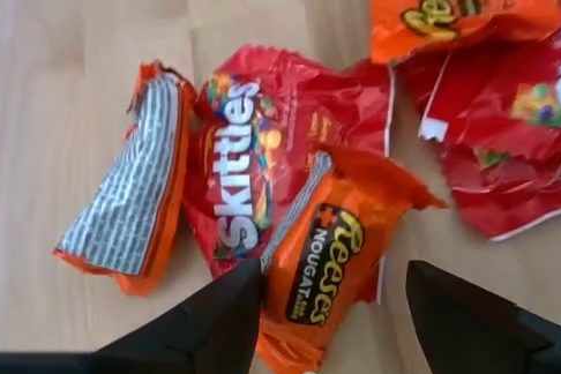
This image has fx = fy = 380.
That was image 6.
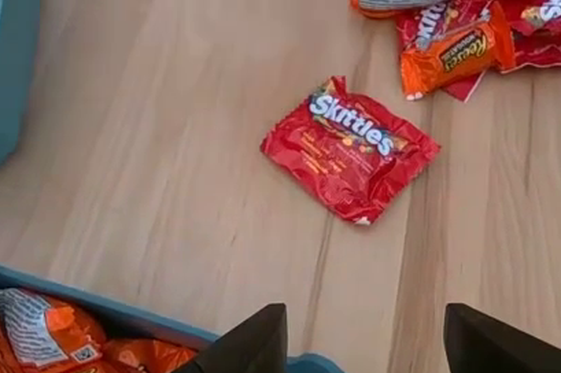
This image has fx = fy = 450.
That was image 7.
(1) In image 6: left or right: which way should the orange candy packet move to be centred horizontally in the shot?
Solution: left
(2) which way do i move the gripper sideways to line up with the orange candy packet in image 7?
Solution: left
